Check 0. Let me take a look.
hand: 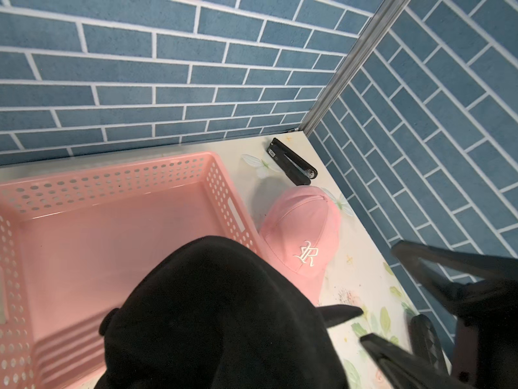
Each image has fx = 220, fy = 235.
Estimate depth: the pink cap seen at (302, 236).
40.5 cm
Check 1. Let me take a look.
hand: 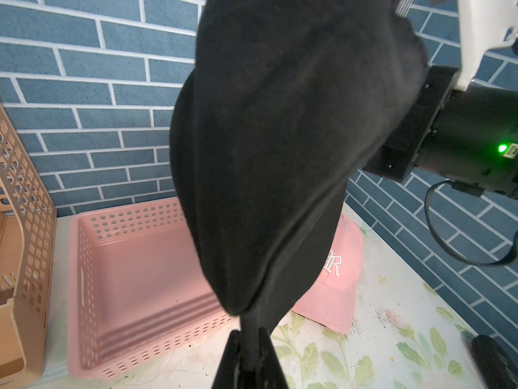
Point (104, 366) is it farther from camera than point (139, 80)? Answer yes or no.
no
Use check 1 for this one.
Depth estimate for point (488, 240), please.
49.9 cm
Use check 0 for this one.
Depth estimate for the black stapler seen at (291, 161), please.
61.8 cm
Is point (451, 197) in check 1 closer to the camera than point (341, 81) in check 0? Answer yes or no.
yes
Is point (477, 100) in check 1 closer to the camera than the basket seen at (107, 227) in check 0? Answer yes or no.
yes
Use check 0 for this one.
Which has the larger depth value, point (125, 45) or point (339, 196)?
point (339, 196)
